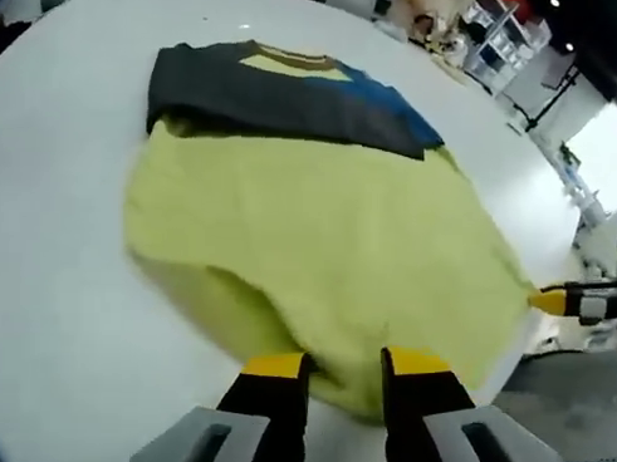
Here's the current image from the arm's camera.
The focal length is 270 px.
<question>Work out whether the garment near 318,245 or point 316,319 is the more distant one. Reply in plain English.</question>
<answer>My answer is the garment near 318,245.</answer>
<question>So how far away from us is point 373,453 in this picture in millimetres? Reply in plain English.</question>
<answer>That's 102 millimetres.</answer>
<question>Could you work out the distance between the garment near 318,245 and point 546,377 in millimetres? Reply in plain English.</question>
<answer>Straight line: 251 millimetres.</answer>
<question>Point 293,19 is how far from the camera in millimetres? Reply in plain English.</question>
<answer>Roughly 454 millimetres.</answer>
<question>Can you estimate how far point 293,19 is from point 316,319 in millimetres? Reply in plain English.</question>
<answer>Close to 605 millimetres.</answer>
